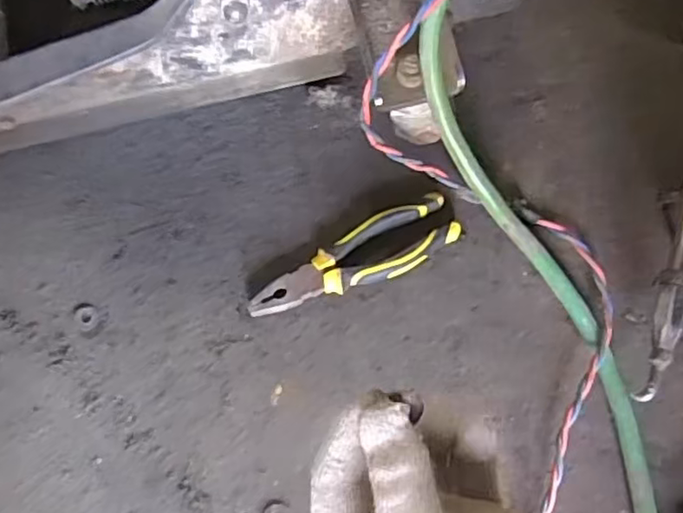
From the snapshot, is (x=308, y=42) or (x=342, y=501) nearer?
(x=342, y=501)

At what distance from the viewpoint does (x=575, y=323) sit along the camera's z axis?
21.18 inches

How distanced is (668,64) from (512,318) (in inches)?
12.25

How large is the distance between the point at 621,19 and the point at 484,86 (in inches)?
6.42

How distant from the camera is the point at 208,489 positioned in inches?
20.33

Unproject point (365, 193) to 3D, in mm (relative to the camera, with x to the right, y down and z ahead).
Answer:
(22, -59, 589)

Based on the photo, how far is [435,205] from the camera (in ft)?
1.884

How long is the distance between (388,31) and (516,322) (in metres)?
0.274

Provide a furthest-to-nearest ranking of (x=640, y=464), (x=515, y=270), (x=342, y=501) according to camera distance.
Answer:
(x=515, y=270) > (x=640, y=464) > (x=342, y=501)

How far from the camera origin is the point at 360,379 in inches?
21.42

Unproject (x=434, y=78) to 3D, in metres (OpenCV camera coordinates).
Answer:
(0.072, -0.137, 0.485)

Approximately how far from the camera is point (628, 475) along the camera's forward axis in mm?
505

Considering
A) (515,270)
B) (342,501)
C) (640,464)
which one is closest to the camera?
(342,501)

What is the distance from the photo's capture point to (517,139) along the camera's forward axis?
60.1 cm

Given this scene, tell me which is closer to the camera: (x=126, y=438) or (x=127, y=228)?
(x=126, y=438)

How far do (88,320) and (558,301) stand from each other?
16.51 inches

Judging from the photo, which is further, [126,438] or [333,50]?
[333,50]

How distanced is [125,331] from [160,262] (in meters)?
0.070

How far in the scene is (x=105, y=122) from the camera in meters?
0.618

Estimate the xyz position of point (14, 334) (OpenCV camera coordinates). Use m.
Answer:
(-0.293, 0.070, 0.565)

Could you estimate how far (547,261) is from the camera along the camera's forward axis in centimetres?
55.1

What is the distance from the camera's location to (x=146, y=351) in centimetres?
55.7

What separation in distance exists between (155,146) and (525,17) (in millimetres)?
389
